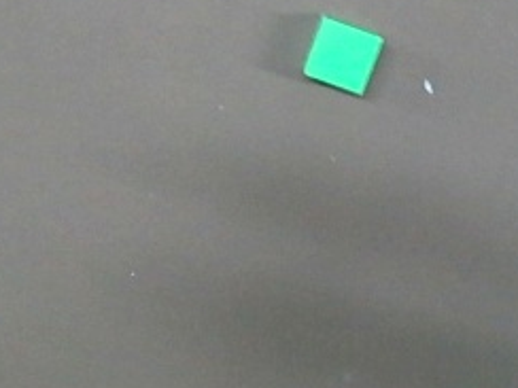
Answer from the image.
- gripper aperture needed for the green cube? Measure in cm. Answer in JSON.
- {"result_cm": 3.9}
- How far back from the lens is the green cube? Measure in cm. Answer in JSON.
- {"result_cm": 49.2}
